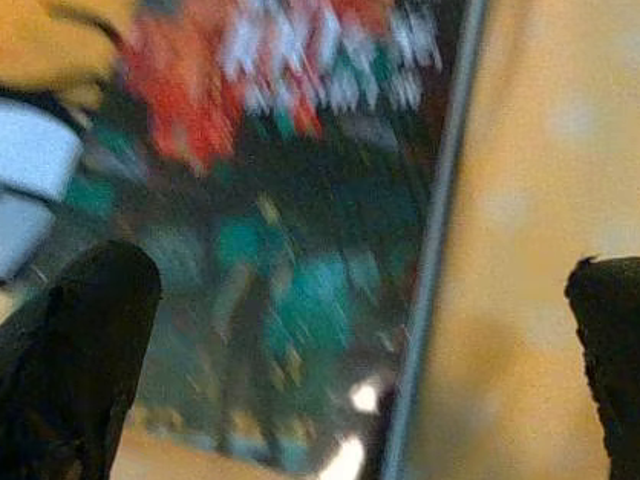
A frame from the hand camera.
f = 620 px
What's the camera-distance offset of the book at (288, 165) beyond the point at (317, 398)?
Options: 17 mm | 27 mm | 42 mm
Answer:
27 mm
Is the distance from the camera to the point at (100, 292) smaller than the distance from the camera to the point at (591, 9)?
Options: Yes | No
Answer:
Yes
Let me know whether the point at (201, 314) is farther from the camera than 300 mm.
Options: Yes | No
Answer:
No
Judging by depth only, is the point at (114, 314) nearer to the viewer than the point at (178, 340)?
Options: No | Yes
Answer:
Yes
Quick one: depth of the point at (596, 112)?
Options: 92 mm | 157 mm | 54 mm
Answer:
157 mm
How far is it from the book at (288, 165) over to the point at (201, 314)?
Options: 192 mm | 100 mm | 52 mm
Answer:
52 mm
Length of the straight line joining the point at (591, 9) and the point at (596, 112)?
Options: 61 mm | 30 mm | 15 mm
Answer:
30 mm
